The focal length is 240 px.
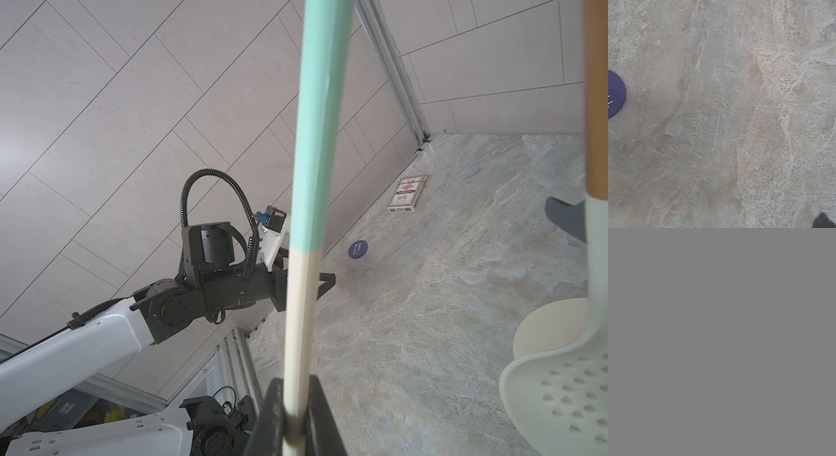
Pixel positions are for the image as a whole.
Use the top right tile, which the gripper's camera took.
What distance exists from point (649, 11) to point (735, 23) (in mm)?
94

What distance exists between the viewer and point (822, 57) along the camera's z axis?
0.858 ft

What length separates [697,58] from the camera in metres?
0.24

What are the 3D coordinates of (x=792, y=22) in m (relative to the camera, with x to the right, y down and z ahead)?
(0.076, -0.095, 0.269)

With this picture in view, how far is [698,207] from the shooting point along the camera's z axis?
20.1cm

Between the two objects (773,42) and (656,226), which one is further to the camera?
(773,42)

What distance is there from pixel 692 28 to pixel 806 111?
13.7 cm

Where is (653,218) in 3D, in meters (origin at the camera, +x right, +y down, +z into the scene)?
(-0.054, 0.075, 0.193)

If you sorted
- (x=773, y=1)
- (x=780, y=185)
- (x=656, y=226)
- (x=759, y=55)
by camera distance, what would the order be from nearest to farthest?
(x=656, y=226) → (x=780, y=185) → (x=759, y=55) → (x=773, y=1)

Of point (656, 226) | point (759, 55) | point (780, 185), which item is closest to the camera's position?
point (656, 226)

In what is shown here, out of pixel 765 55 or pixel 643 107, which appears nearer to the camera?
pixel 643 107

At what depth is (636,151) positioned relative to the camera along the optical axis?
0.673 ft

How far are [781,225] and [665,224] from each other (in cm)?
9.1

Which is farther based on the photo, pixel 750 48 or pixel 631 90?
pixel 750 48

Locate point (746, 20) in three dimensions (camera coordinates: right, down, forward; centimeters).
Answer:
(2.6, -9.6, 26.2)

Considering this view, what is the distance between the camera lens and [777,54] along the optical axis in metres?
0.25

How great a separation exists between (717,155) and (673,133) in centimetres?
4.2

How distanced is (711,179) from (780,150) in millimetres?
65

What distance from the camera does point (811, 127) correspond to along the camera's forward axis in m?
0.23

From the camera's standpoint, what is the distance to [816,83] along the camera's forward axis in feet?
0.82

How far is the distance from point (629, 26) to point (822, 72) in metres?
0.20

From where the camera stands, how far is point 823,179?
22.3 cm

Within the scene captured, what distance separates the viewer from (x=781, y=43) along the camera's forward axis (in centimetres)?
25.9
